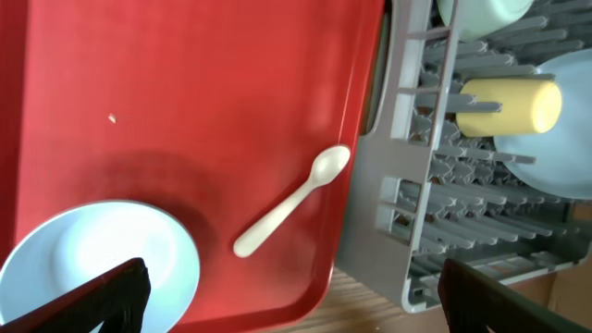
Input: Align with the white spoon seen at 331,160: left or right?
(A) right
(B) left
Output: A
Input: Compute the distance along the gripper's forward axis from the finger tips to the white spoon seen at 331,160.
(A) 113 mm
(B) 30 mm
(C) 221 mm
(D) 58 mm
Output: C
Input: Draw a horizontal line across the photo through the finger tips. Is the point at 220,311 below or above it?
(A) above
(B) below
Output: B
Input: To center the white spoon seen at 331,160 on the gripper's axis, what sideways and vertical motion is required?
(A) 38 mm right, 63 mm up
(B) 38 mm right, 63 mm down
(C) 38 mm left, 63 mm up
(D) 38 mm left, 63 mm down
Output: B
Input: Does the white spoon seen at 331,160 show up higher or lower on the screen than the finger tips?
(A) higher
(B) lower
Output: A
